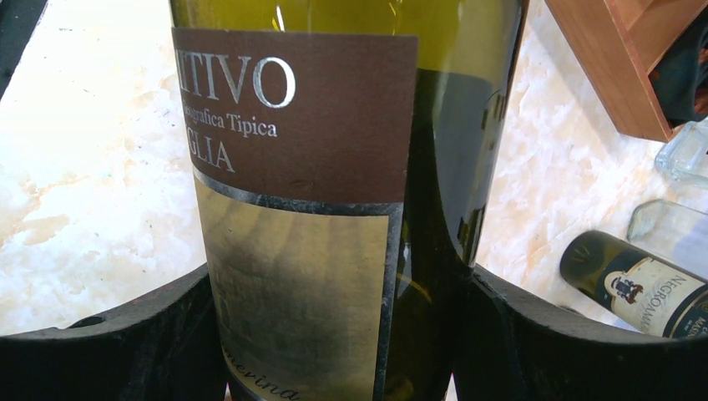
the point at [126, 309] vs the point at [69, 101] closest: the point at [126, 309]
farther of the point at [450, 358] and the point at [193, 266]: the point at [193, 266]
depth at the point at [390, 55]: 0.052 metres
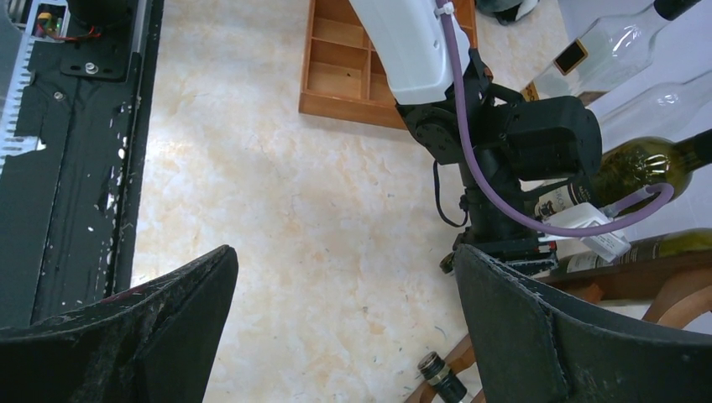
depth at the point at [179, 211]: 0.428 metres
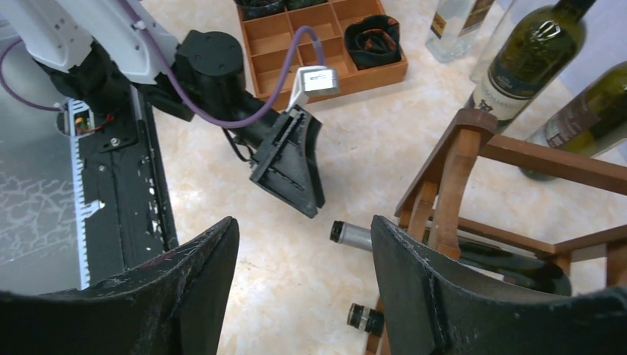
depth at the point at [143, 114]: 0.581 metres
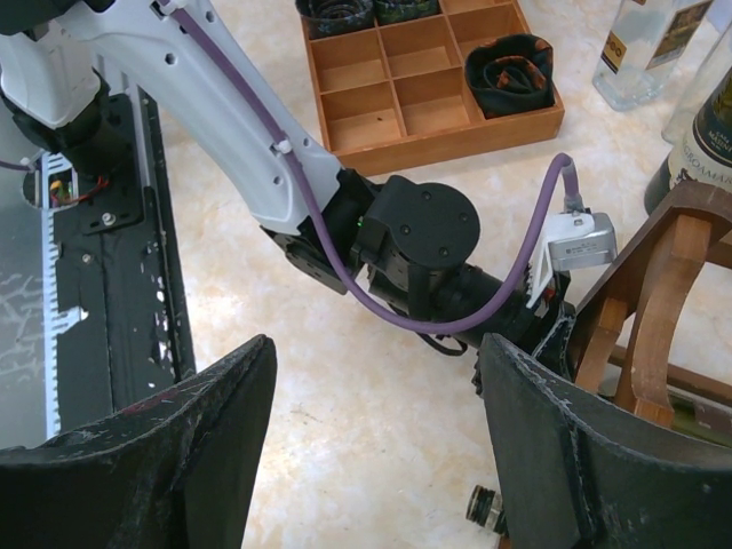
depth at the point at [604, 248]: 0.312 metres
